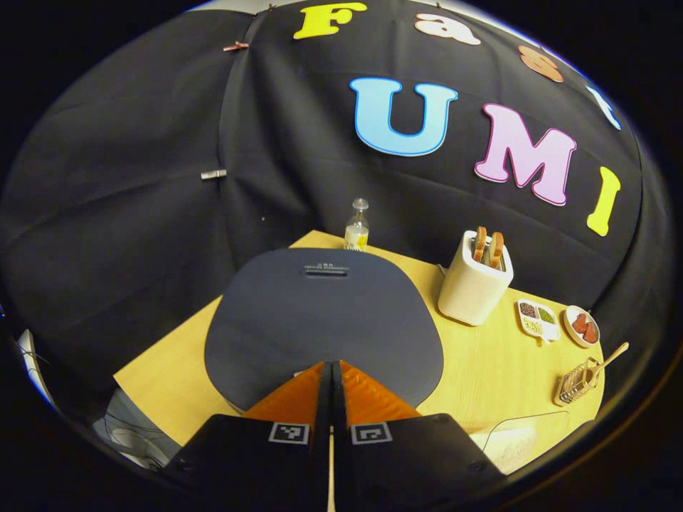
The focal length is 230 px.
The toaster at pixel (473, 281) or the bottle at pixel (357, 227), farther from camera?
The bottle.

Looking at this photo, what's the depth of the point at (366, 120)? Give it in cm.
59.4 cm.

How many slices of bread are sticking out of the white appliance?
Two slices

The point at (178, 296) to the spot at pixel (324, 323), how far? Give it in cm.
80.5 cm.

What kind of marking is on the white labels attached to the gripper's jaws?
Black-and-white square marker patterns

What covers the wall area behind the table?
A black cloth with large colorful letters on it hangs behind the table.

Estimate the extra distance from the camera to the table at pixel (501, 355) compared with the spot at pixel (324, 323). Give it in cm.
16.7 cm.

